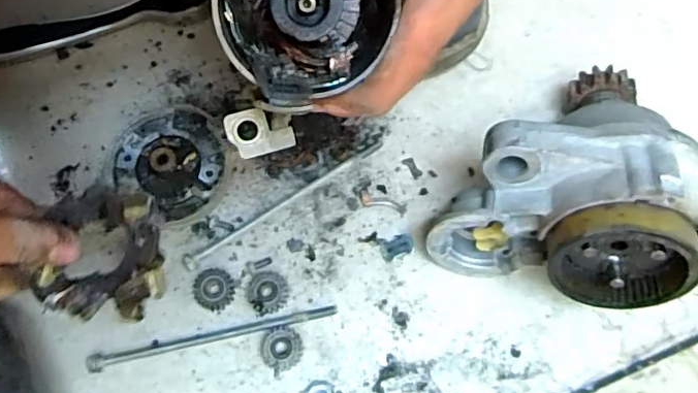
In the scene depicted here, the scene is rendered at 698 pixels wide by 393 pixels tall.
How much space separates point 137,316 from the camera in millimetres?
239

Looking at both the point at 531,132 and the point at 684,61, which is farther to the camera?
the point at 684,61

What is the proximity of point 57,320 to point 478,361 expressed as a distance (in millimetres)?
217

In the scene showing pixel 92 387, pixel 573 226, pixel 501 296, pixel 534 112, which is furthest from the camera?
pixel 534 112

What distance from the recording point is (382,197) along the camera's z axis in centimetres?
32.4

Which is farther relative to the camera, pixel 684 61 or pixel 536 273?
pixel 684 61

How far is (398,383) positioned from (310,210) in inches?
3.96

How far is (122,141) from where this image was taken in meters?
0.32

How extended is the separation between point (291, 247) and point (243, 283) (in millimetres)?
32

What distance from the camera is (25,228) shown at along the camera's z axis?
19.8cm

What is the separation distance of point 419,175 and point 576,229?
0.10 metres

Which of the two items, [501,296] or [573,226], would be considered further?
[501,296]

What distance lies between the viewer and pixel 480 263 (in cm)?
30.2

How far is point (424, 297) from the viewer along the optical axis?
307mm

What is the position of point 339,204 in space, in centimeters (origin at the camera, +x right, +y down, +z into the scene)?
(-0.6, 0.5, 32.3)

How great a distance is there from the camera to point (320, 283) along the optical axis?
1.006ft

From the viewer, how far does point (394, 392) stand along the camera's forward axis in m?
0.29

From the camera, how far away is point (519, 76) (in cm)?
35.3

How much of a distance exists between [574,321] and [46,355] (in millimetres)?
271

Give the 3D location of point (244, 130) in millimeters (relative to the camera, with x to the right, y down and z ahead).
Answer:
(-41, -26, 224)

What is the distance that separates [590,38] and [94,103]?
302 millimetres

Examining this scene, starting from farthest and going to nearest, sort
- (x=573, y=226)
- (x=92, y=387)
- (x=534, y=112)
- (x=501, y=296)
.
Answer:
(x=534, y=112) > (x=501, y=296) > (x=92, y=387) > (x=573, y=226)

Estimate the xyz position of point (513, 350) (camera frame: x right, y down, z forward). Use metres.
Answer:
(0.083, 0.078, 0.299)
